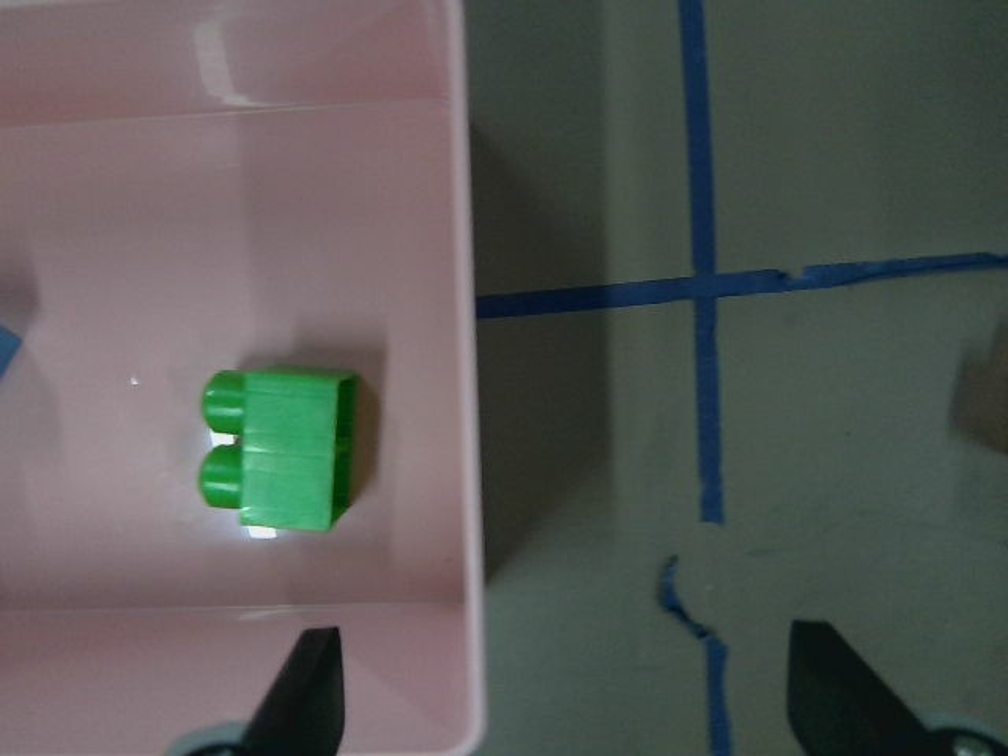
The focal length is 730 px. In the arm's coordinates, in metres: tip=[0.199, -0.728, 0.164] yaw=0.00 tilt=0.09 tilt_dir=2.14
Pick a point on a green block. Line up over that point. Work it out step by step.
Green block: pixel (285, 473)
Going straight down, the gripper lands at: (553, 493)
Offset right in the picture: about -0.108 m
Offset up in the picture: about 0.017 m
Picture right, in the arm's axes = (cos(yaw), sin(yaw)) = (cos(0.00), sin(0.00)) = (1.000, 0.000)
Picture up, in the arm's axes = (-sin(yaw), cos(yaw)) = (0.000, 1.000)
Move = offset right * picture right + offset up * picture up = -0.108 * (1.000, 0.000) + 0.017 * (0.000, 1.000) = (-0.108, 0.017) m
Goal = tip + move = (0.199, -0.728) + (-0.108, 0.017) = (0.091, -0.711) m
Distance to move = sqrt((-0.108)^2 + 0.017^2) = 0.109 m
Lined up before the move (within 0.02 m)? 0.109 >= 0.02, so no
